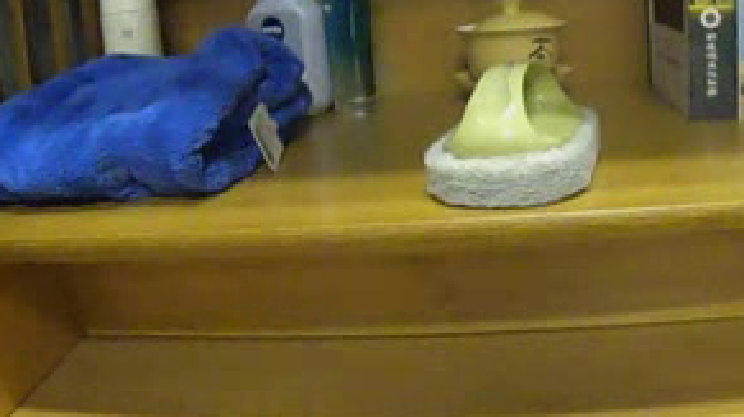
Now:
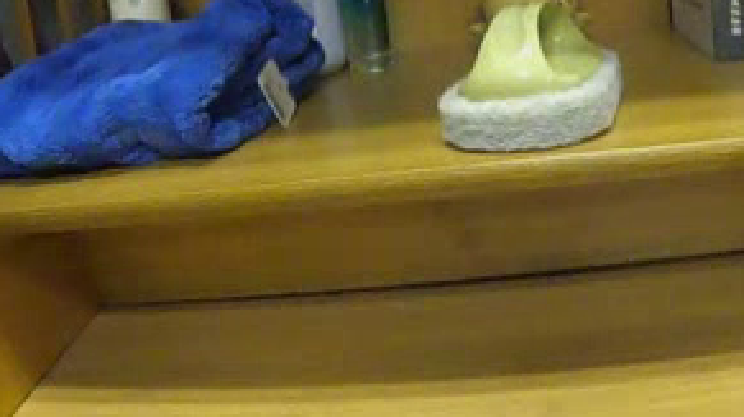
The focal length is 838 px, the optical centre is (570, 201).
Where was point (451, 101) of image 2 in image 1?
[436, 156]
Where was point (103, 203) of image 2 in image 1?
[94, 237]
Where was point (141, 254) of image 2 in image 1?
[127, 287]
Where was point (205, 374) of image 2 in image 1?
[183, 407]
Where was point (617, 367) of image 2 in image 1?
[584, 415]
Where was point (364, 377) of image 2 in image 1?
[338, 416]
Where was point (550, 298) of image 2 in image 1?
[521, 345]
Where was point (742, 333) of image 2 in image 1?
[705, 386]
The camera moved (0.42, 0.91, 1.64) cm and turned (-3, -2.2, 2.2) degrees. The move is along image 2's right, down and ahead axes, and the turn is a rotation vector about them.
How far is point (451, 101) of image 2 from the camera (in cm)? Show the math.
Same point in image 1: (436, 156)
Lens distortion: too large to triangulate
Depth by eye ≈ 37.7 cm
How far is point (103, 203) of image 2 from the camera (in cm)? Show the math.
Same point in image 1: (94, 237)
Lens distortion: too large to triangulate
Depth by eye ≈ 35.5 cm
